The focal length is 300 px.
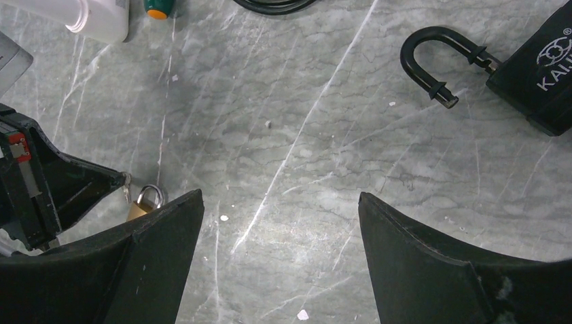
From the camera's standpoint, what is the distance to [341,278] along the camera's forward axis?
0.746 feet

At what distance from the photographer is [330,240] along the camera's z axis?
23.0cm

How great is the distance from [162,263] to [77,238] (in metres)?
0.336

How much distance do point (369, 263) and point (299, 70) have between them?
0.161 metres

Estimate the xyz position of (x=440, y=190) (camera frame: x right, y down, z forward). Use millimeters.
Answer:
(105, 19, 197)

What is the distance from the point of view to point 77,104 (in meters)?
0.347

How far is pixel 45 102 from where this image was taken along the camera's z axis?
0.371 m

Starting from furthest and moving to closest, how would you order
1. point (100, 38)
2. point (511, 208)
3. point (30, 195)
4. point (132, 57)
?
point (132, 57), point (100, 38), point (30, 195), point (511, 208)

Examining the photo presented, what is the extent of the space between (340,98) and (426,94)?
0.195ft

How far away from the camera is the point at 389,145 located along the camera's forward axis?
0.685 ft

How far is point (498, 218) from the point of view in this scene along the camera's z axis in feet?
0.603

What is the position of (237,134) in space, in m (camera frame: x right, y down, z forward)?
(-0.042, -0.024, 0.259)

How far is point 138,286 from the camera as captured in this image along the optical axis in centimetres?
8.8

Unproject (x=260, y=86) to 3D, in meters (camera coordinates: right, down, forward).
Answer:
(-0.021, -0.063, 0.248)

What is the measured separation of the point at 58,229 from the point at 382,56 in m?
0.280

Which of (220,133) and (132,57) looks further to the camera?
(132,57)

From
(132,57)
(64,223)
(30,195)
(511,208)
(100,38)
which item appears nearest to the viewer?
(511,208)

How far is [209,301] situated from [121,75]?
0.250 meters

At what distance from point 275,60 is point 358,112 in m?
0.081

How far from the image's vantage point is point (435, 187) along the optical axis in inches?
7.80

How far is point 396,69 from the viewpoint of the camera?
205mm

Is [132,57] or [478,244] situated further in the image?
[132,57]

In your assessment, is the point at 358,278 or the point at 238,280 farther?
the point at 238,280
